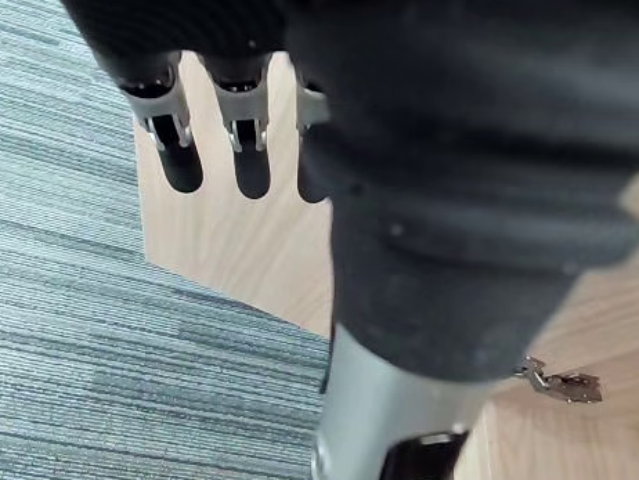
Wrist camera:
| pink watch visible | NO. |
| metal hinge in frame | YES. |
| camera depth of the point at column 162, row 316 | 0.498 m. |
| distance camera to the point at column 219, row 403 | 0.469 m. |
